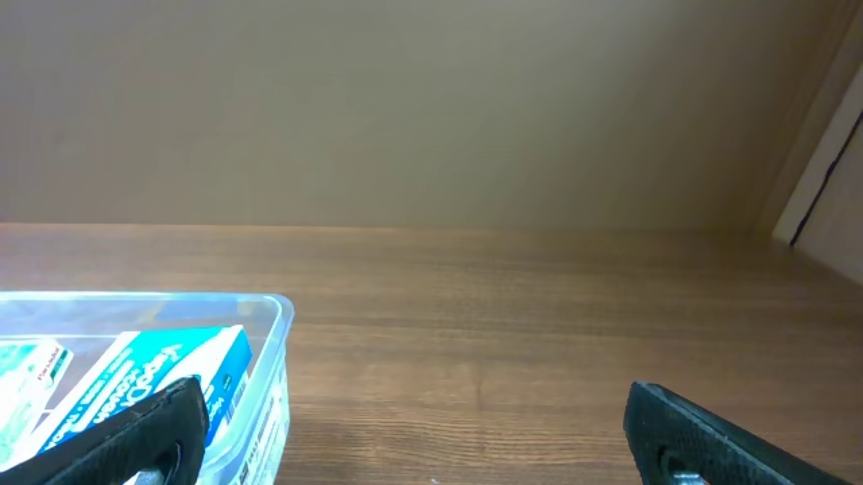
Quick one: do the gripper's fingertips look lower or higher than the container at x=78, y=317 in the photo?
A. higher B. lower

B

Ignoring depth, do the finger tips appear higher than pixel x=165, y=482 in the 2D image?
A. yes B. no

A

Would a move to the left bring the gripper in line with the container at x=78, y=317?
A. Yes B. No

A

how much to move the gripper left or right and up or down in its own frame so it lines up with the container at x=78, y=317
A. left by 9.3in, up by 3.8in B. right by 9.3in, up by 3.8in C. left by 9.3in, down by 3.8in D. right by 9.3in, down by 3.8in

C

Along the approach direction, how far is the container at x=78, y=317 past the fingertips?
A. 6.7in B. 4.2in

A

